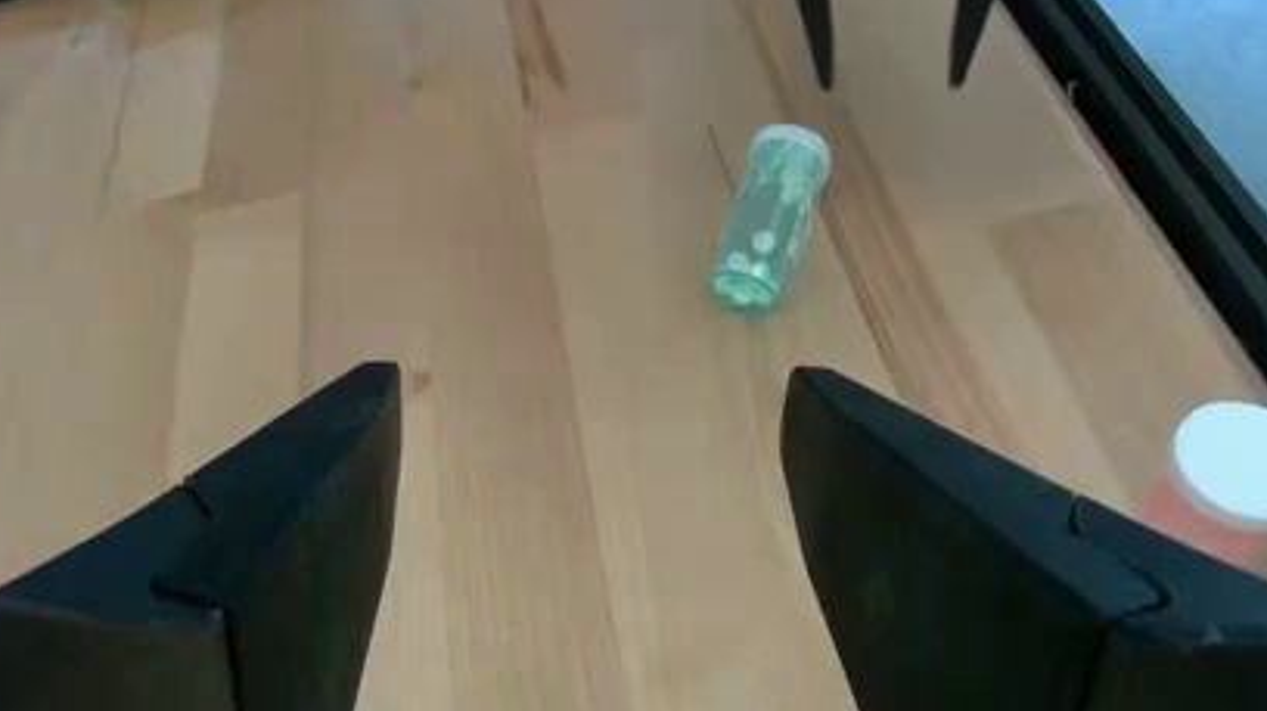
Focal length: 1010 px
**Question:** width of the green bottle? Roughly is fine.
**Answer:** 3 centimetres

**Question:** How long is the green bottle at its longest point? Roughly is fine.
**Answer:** 7 centimetres

